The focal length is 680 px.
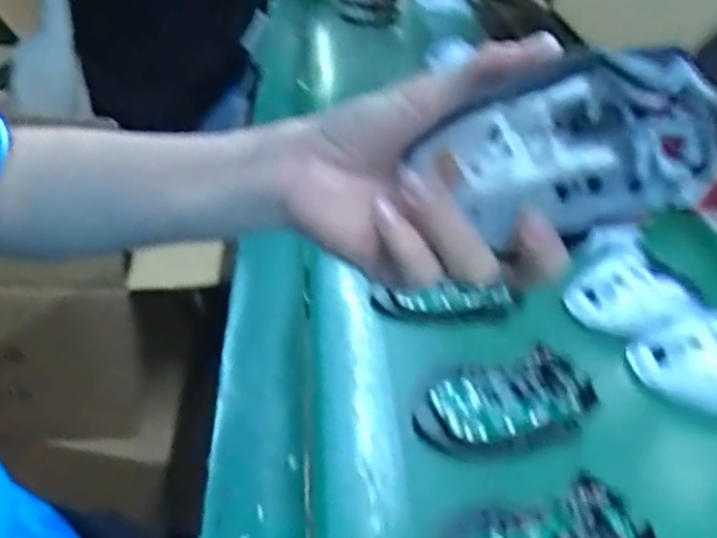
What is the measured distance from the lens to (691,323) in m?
0.465

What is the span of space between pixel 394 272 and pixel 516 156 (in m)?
0.069

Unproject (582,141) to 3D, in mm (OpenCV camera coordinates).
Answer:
(88, -50, 266)

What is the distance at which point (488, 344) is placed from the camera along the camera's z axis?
45.0cm

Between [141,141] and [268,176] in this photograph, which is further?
[141,141]

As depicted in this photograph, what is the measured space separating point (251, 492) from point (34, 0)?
1923 millimetres

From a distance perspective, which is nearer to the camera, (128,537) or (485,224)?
(485,224)

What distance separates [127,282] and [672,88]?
0.583m

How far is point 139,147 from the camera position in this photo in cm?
34.2

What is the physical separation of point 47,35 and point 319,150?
1.887 meters

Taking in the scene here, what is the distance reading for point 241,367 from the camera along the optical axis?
41.2cm

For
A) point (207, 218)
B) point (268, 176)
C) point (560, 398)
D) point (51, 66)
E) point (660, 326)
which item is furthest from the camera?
point (51, 66)

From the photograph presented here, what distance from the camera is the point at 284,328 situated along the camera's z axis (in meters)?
0.458

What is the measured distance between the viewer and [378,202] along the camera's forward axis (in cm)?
26.6

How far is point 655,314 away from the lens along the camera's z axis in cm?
47.8

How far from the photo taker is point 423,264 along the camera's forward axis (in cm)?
26.9

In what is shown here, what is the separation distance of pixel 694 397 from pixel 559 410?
0.331 ft

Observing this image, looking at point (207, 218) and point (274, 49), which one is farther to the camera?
point (274, 49)

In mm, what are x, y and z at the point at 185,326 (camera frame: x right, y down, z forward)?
(-264, 88, 1039)

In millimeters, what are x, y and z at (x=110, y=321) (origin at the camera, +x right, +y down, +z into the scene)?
(-257, 55, 706)

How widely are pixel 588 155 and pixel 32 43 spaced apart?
6.703 ft

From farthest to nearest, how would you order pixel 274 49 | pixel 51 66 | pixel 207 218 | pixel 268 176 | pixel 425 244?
pixel 51 66 > pixel 274 49 > pixel 207 218 > pixel 268 176 > pixel 425 244

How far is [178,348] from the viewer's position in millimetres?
1054
